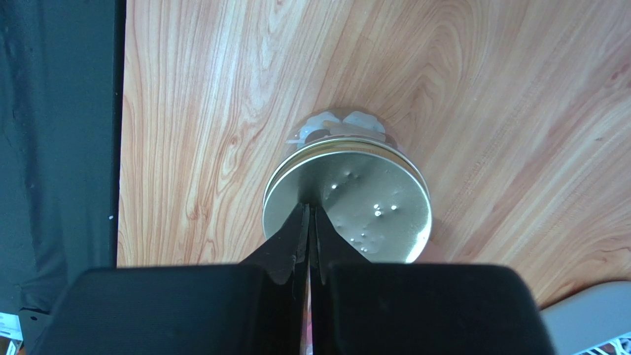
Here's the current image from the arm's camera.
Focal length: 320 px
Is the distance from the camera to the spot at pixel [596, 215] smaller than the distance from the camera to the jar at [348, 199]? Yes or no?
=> No
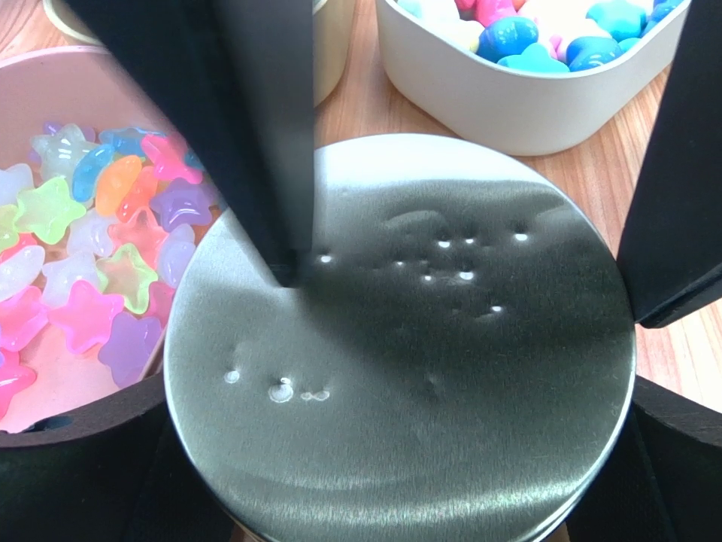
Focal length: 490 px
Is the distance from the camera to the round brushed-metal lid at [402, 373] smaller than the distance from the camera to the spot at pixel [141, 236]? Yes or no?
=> Yes
